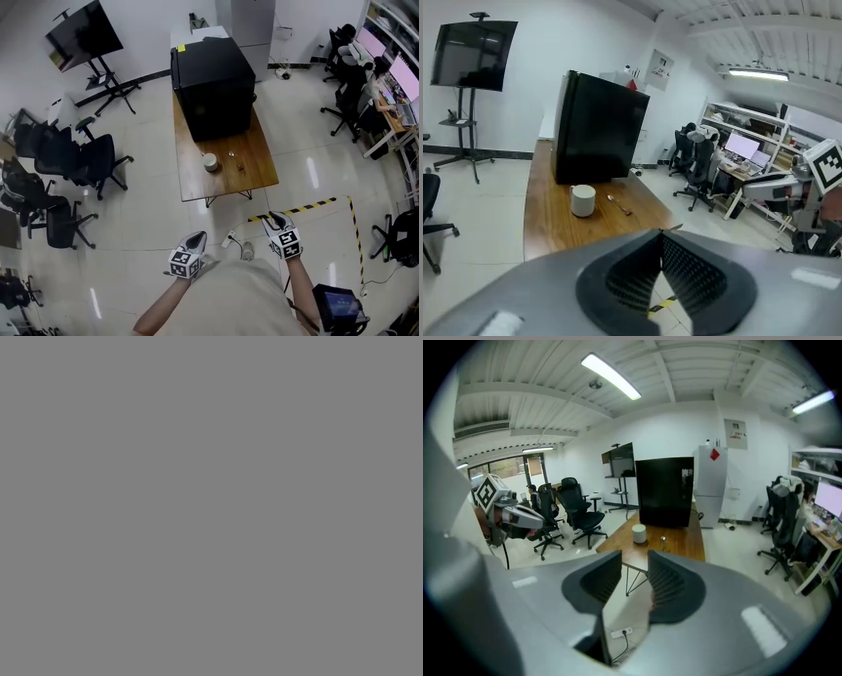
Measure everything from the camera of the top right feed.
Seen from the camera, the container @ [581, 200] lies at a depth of 0.5m.
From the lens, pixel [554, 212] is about 0.5m away.
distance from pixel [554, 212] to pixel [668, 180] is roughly 2.5m
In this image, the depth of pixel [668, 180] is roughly 2.8m.
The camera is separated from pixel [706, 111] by 3.3m.
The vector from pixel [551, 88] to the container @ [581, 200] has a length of 2.0m.
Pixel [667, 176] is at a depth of 2.9m.
